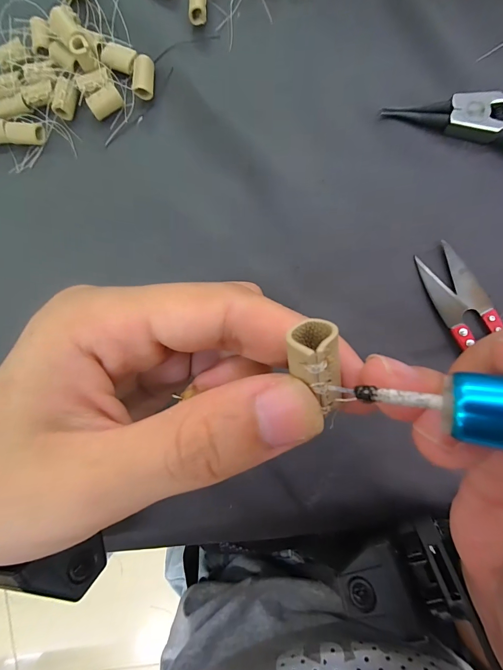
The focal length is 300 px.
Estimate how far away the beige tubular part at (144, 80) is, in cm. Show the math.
Edges: (143, 54), (142, 100)
Actual span ≈ 2.9 cm
Span in the image = √((143 - 142)² + (100 - 54)²) = 46 px
Depth = focal length × actual span / span in the image = 300 × 2.9 / 46 = 18.9 cm
